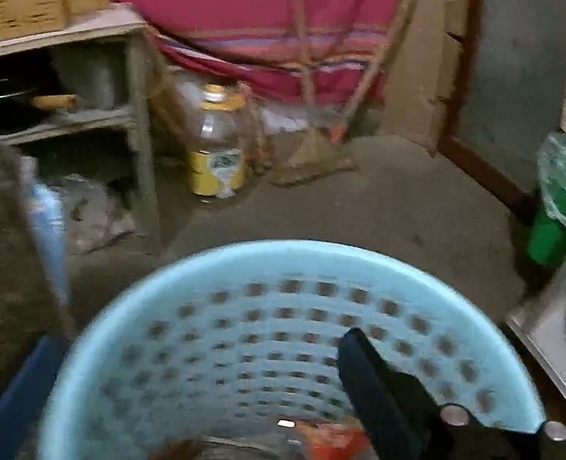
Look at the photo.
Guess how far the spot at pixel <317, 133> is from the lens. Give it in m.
1.33
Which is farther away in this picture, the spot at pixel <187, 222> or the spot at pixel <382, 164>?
spot at pixel <382, 164>
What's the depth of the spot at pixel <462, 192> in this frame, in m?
1.37
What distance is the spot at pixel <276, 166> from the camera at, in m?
1.29
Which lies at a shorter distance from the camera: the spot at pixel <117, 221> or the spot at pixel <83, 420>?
spot at pixel <83, 420>
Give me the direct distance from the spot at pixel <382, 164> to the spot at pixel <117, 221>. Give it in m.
0.95
